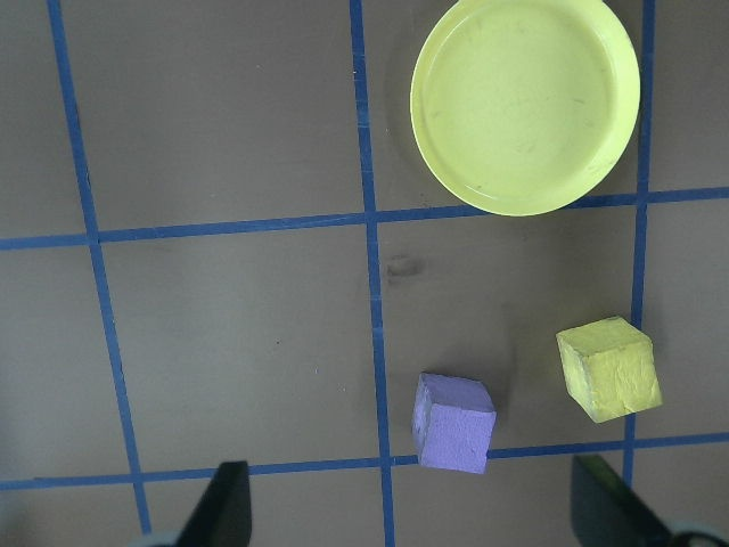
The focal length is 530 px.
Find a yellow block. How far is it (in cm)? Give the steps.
Position in the image: (609, 367)
Edge pixels: (598, 320), (622, 416)
Size in the image = √((622 − 598)² + (416 − 320)²) = 99 px
Physical size ≈ 8.5 cm
Distance = focal length × physical size / size in the image = 530 × 8.5 / 99 = 45.5 cm
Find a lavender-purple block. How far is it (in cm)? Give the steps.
Position in the image: (455, 423)
Edge pixels: (448, 470), (459, 377)
Size in the image = √((459 − 448)² + (470 − 377)²) = 94 px
Physical size ≈ 8.3 cm
Distance = focal length × physical size / size in the image = 530 × 8.3 / 94 = 46.8 cm
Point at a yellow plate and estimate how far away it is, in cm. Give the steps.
Position in the image: (524, 105)
Edge pixels: (409, 108), (638, 108)
Size in the image = 638 − 409 = 229 px
Physical size ≈ 18.4 cm
Distance = focal length × physical size / size in the image = 530 × 18.4 / 229 = 42.6 cm
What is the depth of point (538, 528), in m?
0.53
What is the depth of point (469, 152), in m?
0.44
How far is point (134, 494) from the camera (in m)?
0.51
